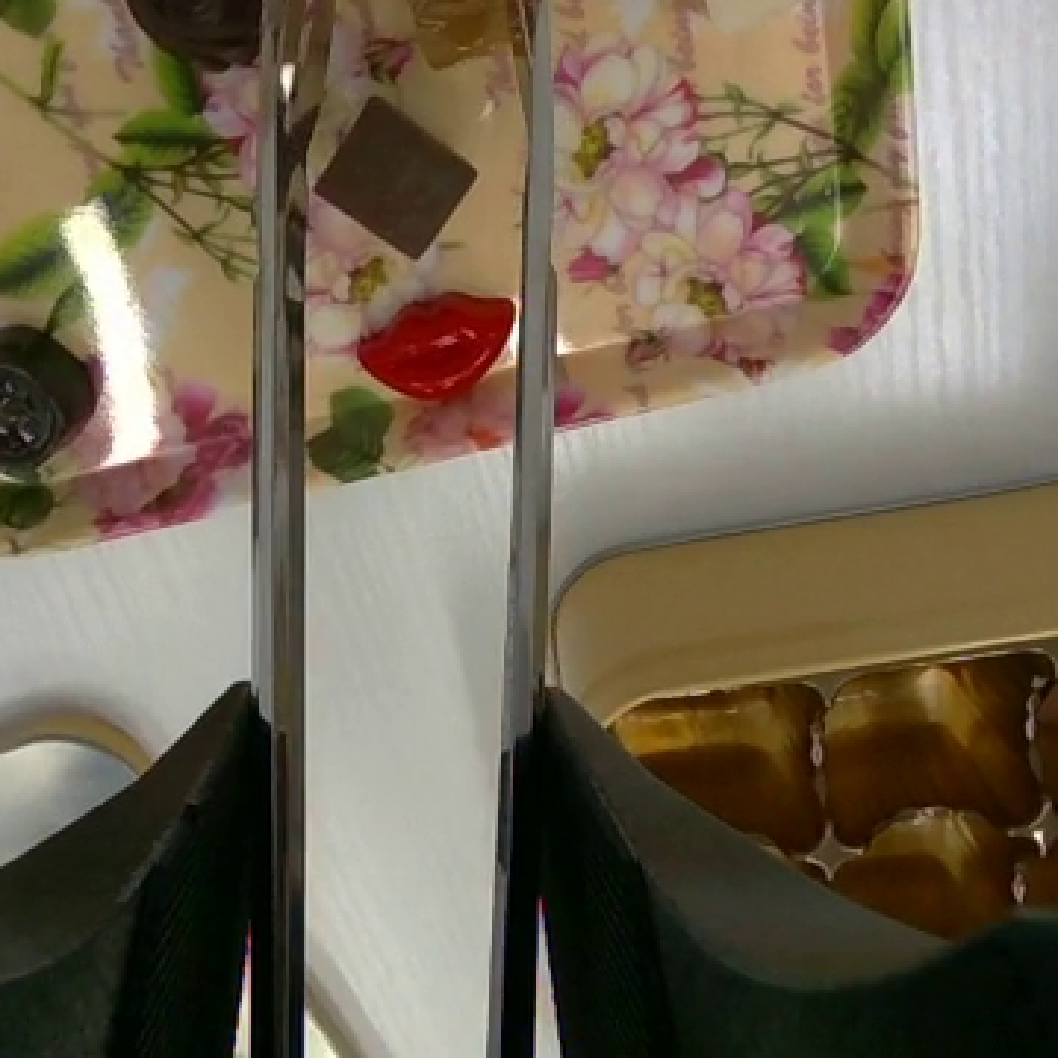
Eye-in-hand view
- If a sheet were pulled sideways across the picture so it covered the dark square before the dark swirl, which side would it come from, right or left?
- right
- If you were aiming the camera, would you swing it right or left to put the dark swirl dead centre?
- left
